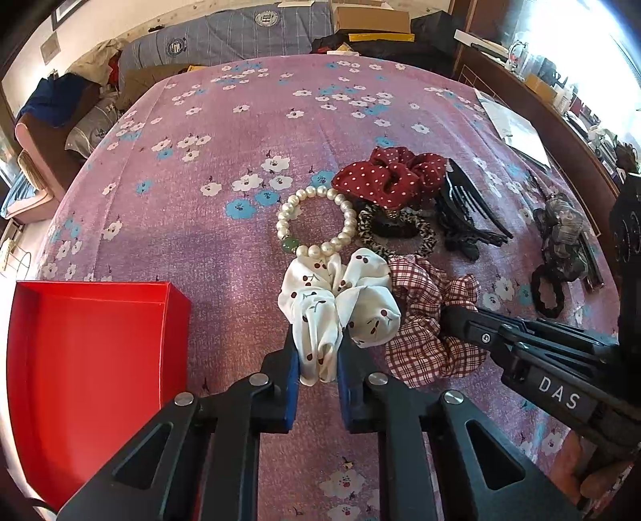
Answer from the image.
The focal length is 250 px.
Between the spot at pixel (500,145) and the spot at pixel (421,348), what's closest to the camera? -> spot at pixel (421,348)
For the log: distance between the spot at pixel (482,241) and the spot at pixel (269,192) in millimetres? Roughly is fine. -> 178
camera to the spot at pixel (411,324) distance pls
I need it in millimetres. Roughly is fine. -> 131
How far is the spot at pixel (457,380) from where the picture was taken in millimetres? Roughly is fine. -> 142
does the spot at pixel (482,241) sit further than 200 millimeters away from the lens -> no
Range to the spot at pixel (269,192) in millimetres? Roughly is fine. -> 204
